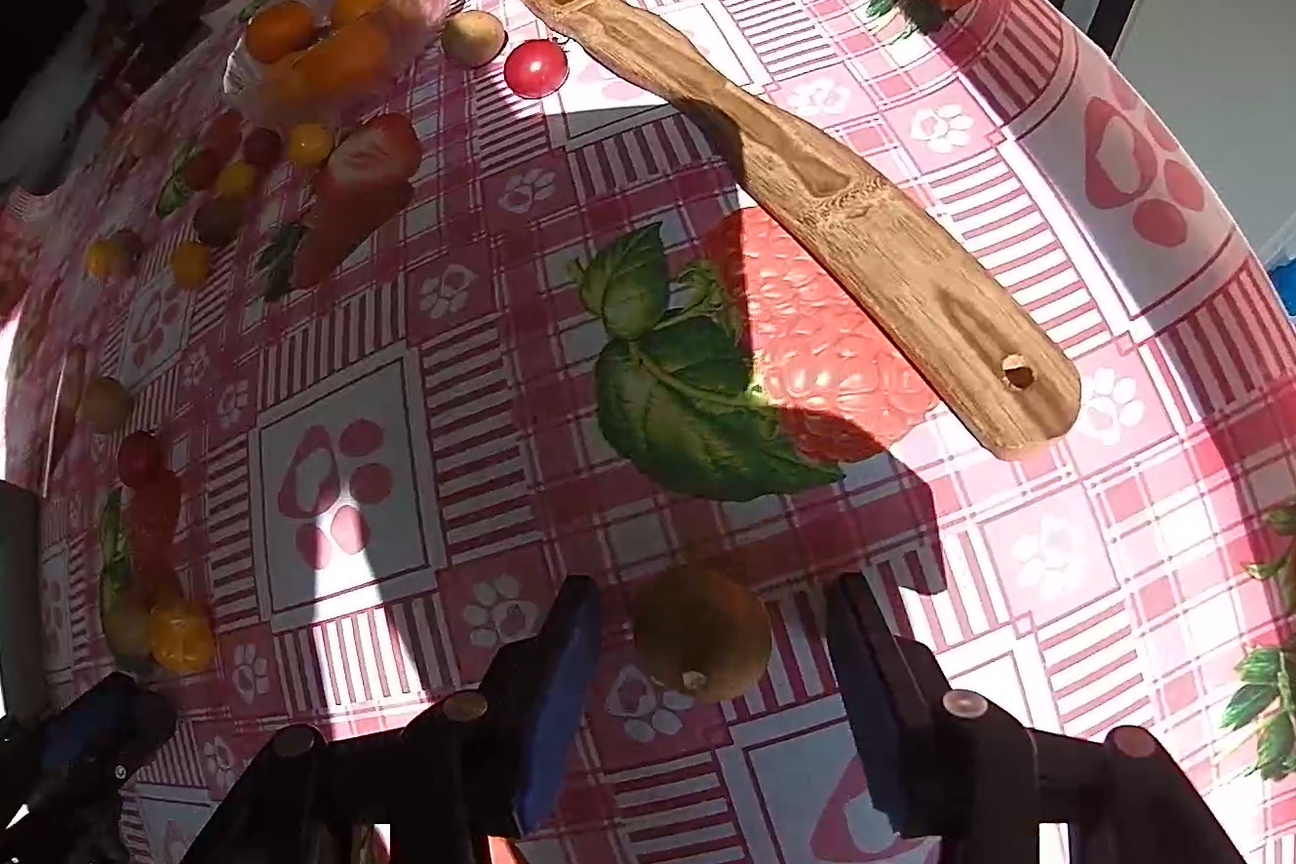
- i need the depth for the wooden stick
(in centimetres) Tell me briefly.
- The wooden stick sits 13 cm from the camera.
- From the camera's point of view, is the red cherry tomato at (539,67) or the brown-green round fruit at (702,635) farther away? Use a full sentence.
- Checking the brown-green round fruit at (702,635) against the red cherry tomato at (539,67), the farther from the camera turns out to be the red cherry tomato.
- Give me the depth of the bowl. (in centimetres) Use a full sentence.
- The bowl has a depth from the camera of 18 cm.
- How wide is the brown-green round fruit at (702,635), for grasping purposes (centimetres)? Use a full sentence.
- Width-wise, the brown-green round fruit at (702,635) comes in at 3 cm.
